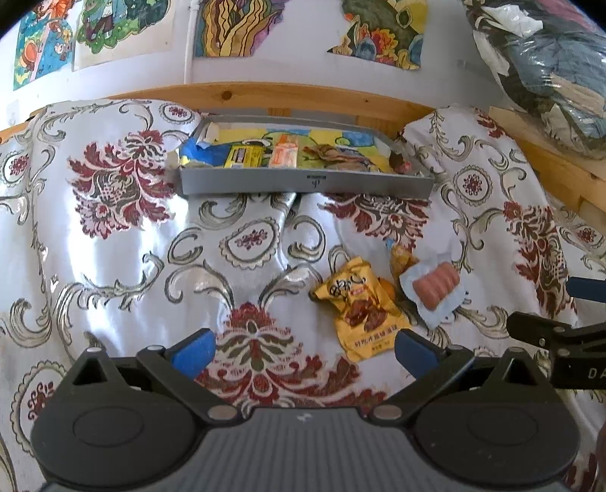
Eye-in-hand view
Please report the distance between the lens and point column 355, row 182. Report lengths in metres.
0.349 metres.
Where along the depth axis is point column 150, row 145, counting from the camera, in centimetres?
32.2 centimetres.
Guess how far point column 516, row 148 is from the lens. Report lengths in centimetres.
34.1 centimetres.
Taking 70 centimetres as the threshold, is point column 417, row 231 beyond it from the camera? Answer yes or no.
No.
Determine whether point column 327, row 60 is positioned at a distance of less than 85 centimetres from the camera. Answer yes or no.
Yes.
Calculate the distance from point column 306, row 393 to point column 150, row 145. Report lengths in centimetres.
36.0 centimetres.
